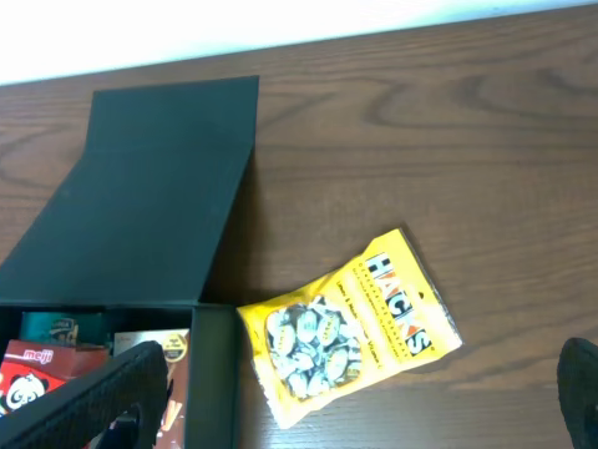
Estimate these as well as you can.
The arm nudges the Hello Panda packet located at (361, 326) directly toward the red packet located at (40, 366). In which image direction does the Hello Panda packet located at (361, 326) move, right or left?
left
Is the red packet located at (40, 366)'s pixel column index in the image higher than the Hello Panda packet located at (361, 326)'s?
no
